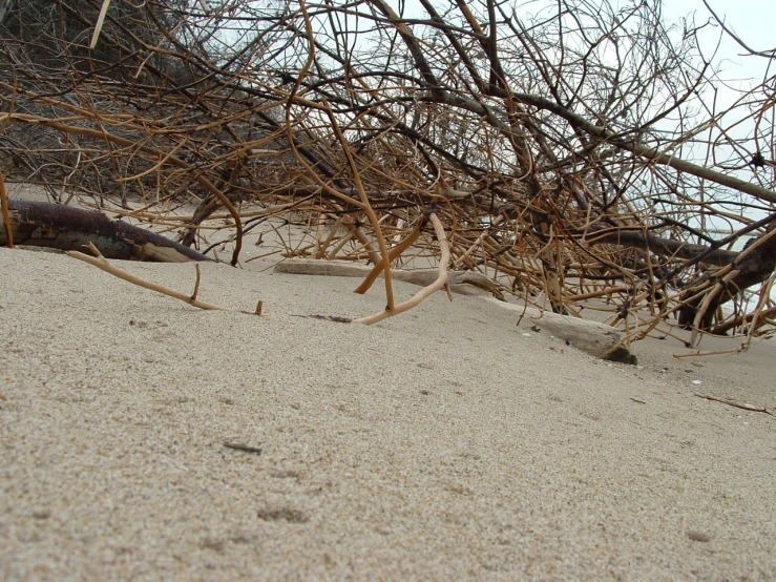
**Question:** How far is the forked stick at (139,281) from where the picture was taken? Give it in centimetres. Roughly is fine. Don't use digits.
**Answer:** Two hundred seventy-two centimetres.

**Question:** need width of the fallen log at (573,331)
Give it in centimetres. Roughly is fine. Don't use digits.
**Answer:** Ten centimetres.

